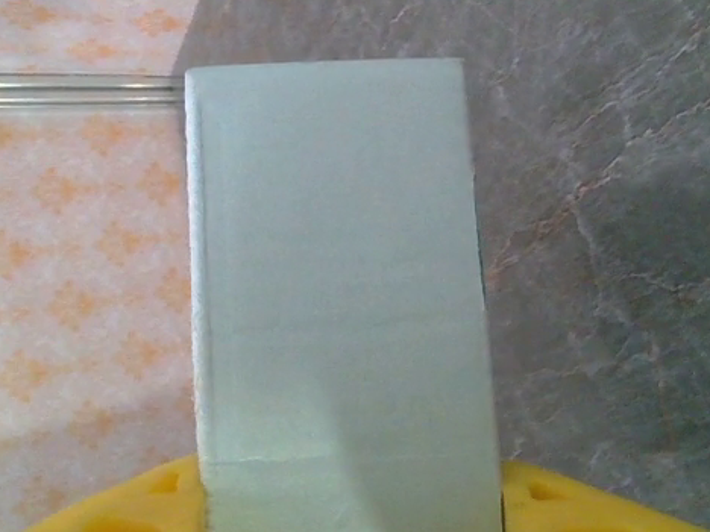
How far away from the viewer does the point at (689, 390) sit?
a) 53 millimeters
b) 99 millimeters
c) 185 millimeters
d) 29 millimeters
c)
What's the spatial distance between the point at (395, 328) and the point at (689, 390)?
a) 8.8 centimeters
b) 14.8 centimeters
b)
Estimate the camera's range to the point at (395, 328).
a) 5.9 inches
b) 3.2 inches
b)
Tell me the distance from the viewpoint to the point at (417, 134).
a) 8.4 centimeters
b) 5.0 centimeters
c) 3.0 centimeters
a)
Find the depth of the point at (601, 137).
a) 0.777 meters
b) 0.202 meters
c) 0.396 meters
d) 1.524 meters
b)
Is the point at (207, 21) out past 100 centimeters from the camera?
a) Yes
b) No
b)
